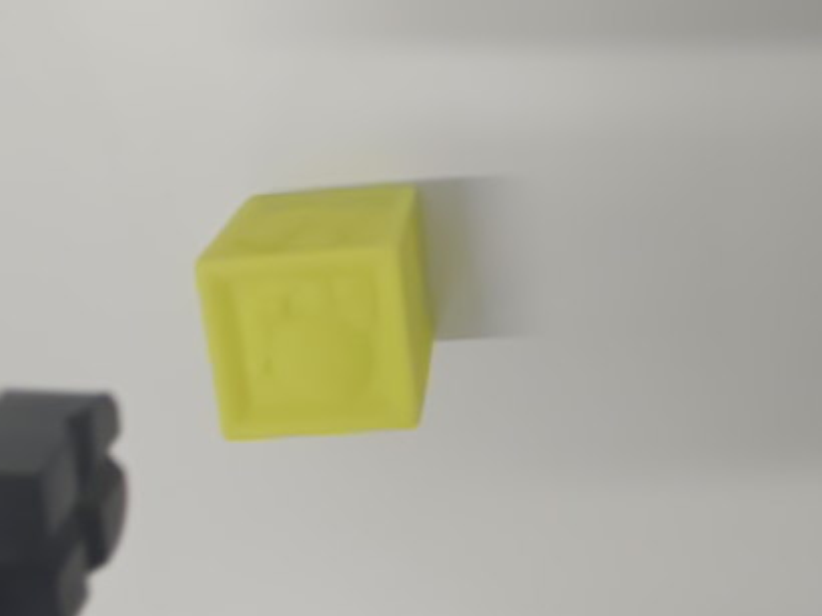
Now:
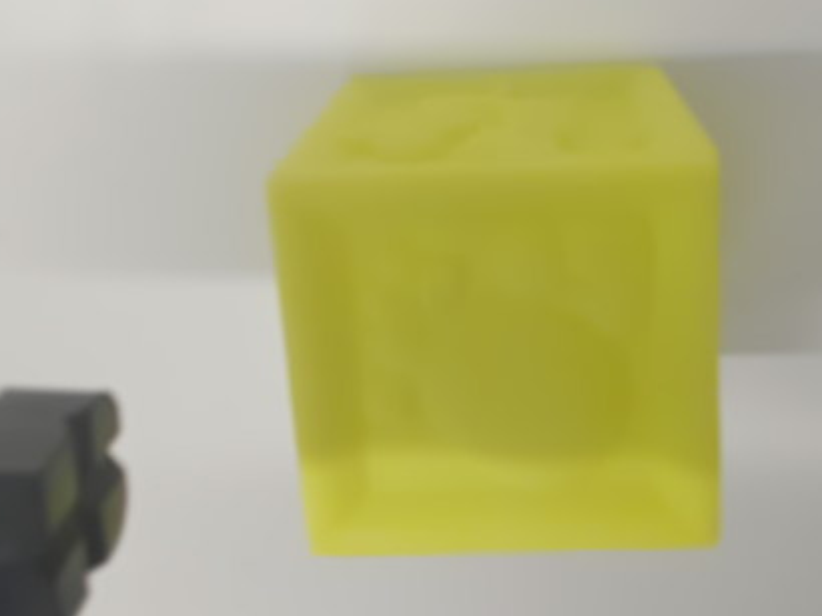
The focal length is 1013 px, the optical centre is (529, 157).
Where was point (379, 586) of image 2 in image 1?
[280, 478]
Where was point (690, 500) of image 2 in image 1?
[401, 405]
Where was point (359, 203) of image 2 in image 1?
[236, 272]
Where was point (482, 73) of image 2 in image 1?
[317, 193]
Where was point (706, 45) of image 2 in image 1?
[434, 175]
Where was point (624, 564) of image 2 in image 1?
[418, 460]
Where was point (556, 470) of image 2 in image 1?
[337, 394]
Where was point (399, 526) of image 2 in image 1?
[265, 423]
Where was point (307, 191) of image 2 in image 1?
[212, 268]
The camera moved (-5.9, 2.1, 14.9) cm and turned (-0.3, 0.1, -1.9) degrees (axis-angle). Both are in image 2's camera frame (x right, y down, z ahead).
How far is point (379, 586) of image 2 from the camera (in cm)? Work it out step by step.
In image 1: (280, 478)
Lens distortion: small
Without the rotation = (280, 478) rotated by (0.3, -0.1, 1.9) degrees = (268, 464)
Shift in y = 464 - 586 = -122 px
Pixels from centre = 464 - 157 = 307 px
Depth = (focal length * move down - pixels from centre * move ahead) / shift = (1013 * 2.1 - 307 * 14.9) / (-122) = (2127.3 - 4574.3) / (-122) = -2447 / (-122) = 20.1 cm
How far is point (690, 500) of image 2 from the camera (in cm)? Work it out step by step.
In image 1: (401, 405)
Lens distortion: small
Without the rotation = (401, 405) rotated by (0.3, -0.1, 1.9) degrees = (391, 395)
Shift in x = 391 - 690 = -299 px
Pixels from centre = 391 - 529 = -138 px
Depth = (focal length * move right - pixels from centre * move ahead) / shift = (1013 * (-5.9) - (-138) * 14.9) / (-299) = (-5976.7 - (-2056.2)) / (-299) = -3920.5 / (-299) = 13.1 cm
